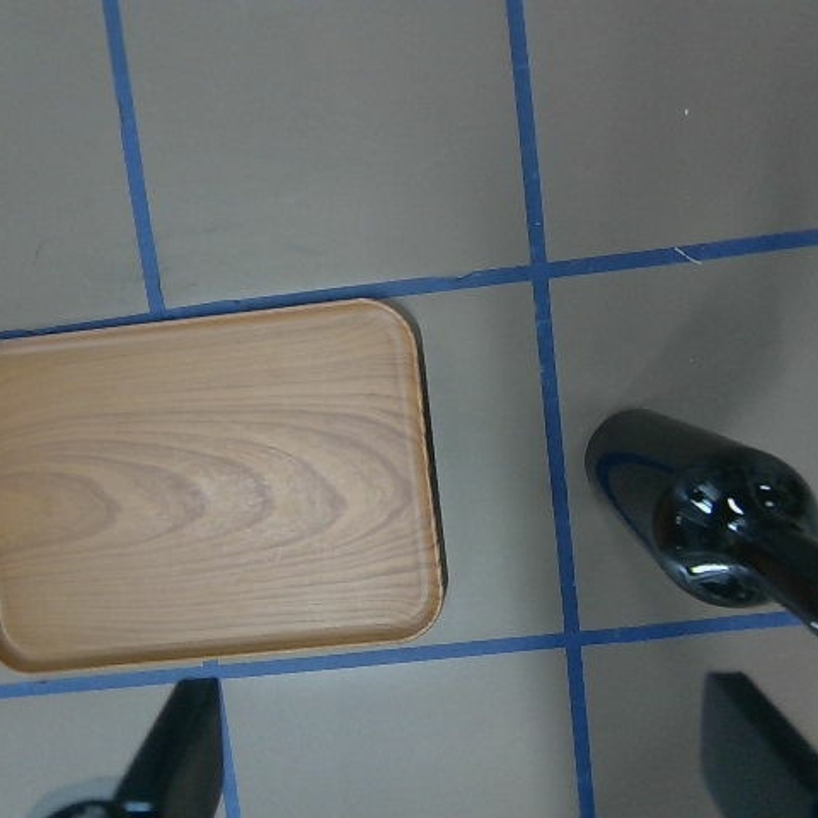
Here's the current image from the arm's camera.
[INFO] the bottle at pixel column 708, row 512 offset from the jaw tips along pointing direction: 17.4 cm
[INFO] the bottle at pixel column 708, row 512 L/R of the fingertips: Right
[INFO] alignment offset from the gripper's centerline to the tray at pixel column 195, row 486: Left by 14.6 cm, then down by 3.2 cm
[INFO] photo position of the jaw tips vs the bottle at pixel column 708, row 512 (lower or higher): Lower
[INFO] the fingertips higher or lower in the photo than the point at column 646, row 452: Lower
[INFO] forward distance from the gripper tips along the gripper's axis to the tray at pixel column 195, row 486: 35.6 cm
